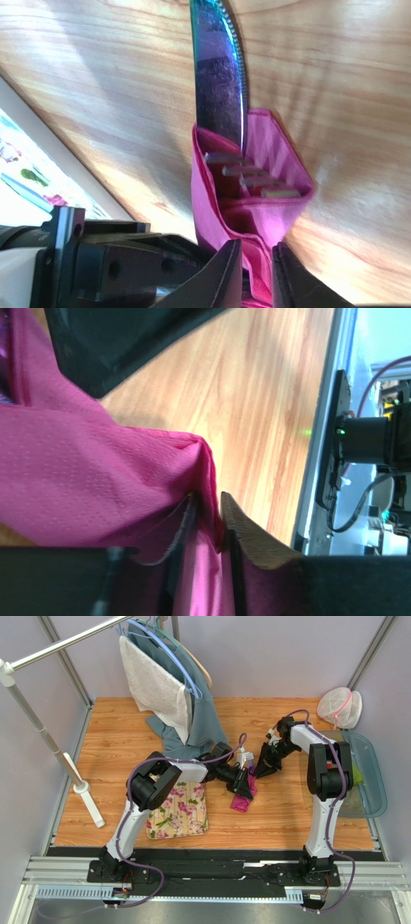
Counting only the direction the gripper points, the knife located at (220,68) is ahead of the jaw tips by 1.9 centimeters.
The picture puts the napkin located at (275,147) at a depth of 12.4 centimeters.
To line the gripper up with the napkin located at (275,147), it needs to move 0.7 centimeters right.
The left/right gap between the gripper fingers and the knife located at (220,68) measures 1.0 centimeters left.
